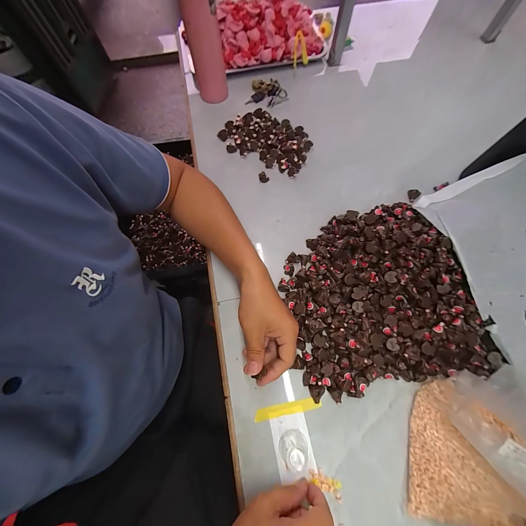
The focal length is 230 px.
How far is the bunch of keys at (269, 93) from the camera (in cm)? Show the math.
Endpoints: (248, 99), (287, 99)
Actual size ≈ 9.3 cm
Size in the image = 287 − 248 = 39 px
Distance from the camera = focal length × actual size / size in the image = 230 × 9.3 / 39 = 54.8 cm
